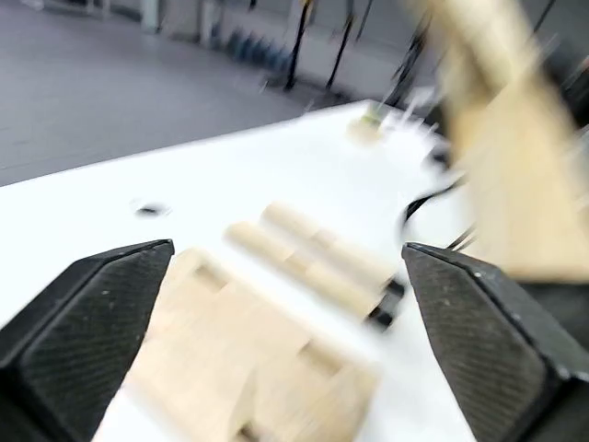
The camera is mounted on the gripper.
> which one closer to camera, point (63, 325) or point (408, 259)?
point (63, 325)
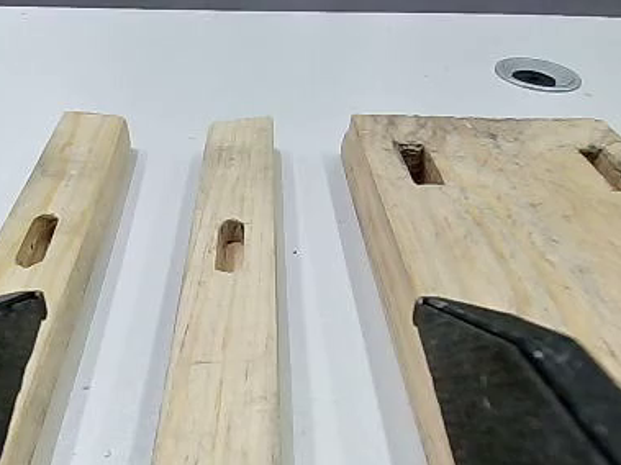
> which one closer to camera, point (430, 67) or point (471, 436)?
point (471, 436)
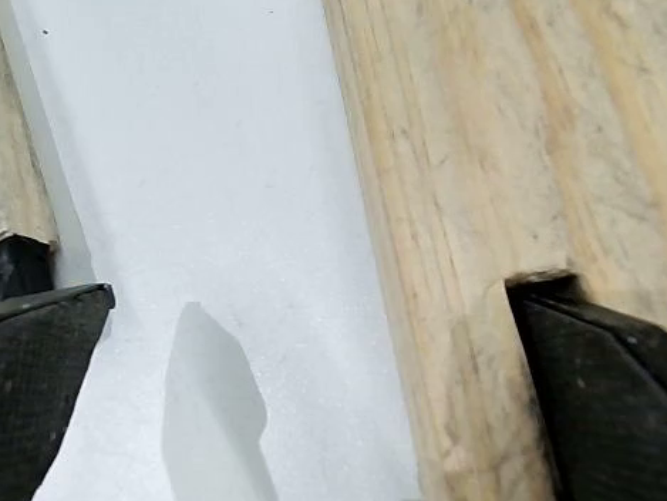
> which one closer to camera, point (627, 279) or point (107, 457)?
point (627, 279)
